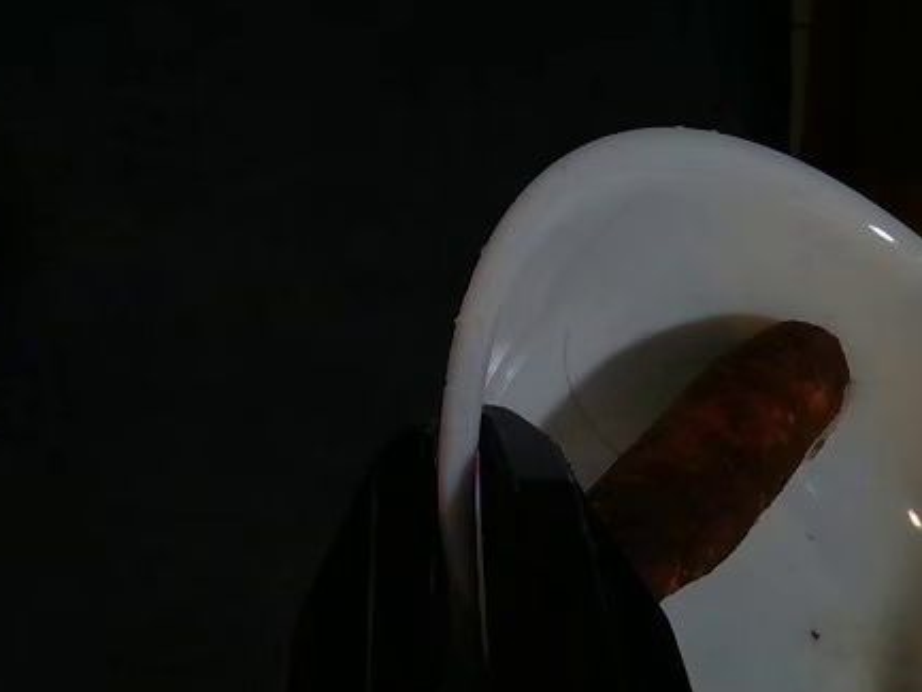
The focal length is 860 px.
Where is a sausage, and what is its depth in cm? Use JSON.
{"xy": [722, 441], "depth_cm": 13.9}
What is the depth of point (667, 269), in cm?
15.1
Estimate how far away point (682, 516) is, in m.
0.126
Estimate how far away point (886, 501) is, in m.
0.167
